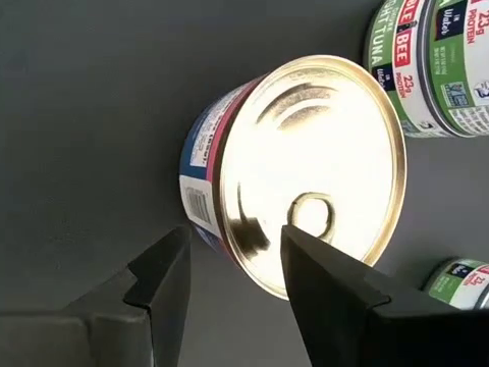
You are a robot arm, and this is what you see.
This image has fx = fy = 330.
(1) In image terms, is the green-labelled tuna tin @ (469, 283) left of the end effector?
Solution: No.
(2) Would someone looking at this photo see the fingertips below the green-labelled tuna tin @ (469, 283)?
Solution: No.
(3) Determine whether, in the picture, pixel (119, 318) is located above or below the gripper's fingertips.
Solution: In the picture, pixel (119, 318) is below the gripper's fingertips.
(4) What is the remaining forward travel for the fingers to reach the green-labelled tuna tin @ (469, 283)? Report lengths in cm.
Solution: About 7.4 centimeters along the axis.
